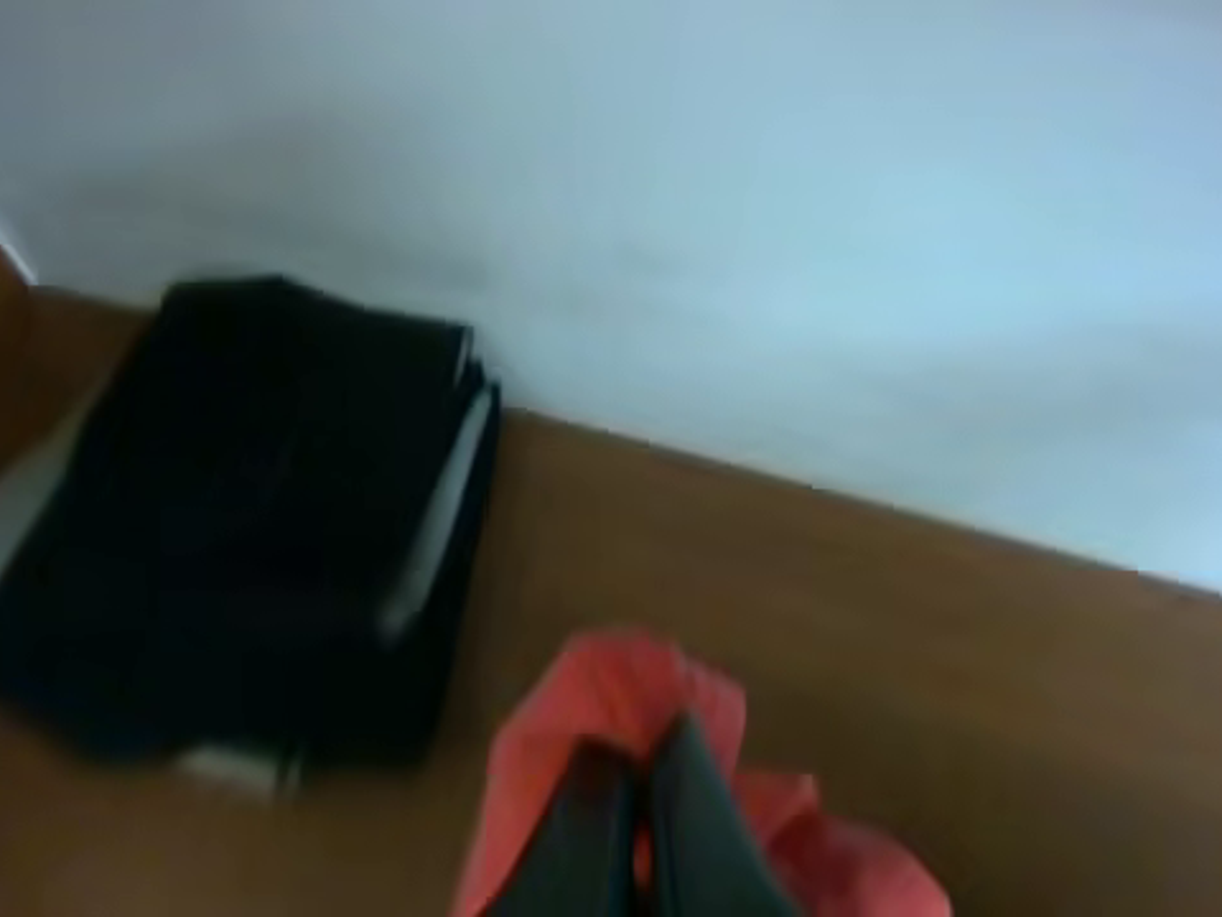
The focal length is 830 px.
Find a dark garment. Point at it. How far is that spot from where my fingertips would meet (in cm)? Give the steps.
Where the fingertips would meet: at (644, 753), depth ≈ 9.5 cm
Dark garment: at (171, 635), depth ≈ 46.6 cm
Forward = object depth - fingertip depth = 46.6 - 9.5 = 37.1 cm
Right of the fingertips ≈ -27.2 cm
Down from the fingertips ≈ 6.6 cm
Distance = sqrt(forward^2 + right^2 + down^2) = sqrt(37.1^2 + (-27.2)^2 + 6.6^2) = 46.5 cm
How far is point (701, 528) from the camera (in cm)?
57.5
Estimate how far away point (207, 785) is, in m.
0.462
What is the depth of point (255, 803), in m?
0.458
